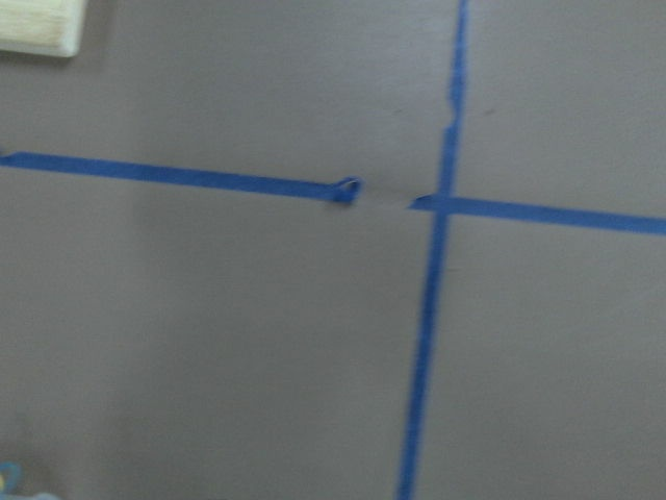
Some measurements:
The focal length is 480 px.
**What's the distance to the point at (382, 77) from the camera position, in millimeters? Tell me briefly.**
Along the camera's viewing axis, the point at (382, 77) is 292 mm out.

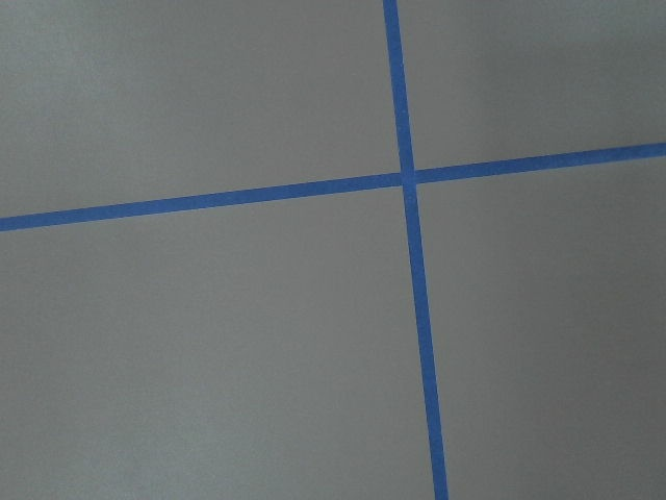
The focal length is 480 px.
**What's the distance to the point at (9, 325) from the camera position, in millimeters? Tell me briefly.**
Along the camera's viewing axis, the point at (9, 325) is 374 mm out.

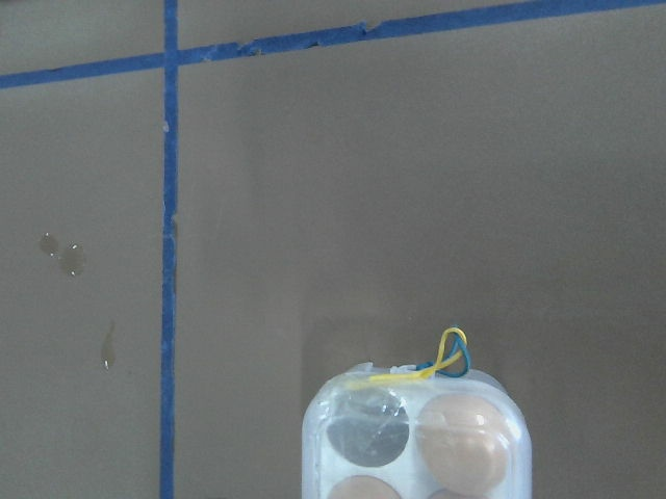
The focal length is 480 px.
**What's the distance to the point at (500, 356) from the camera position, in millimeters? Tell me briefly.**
Along the camera's viewing axis, the point at (500, 356) is 259 mm out.

